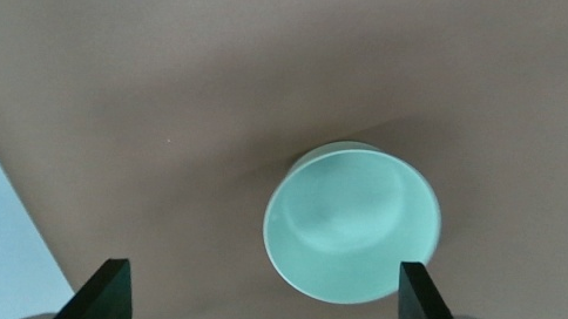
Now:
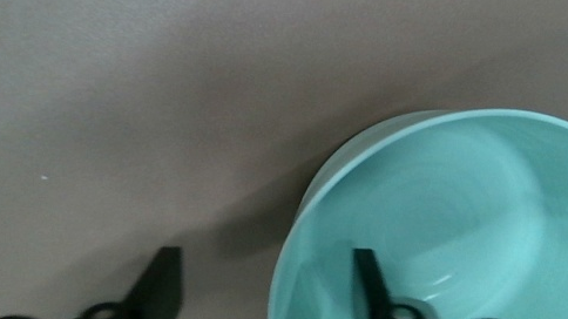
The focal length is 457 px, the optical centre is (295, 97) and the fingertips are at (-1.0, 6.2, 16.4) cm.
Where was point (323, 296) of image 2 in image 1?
[290, 219]
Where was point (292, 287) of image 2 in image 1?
[278, 211]
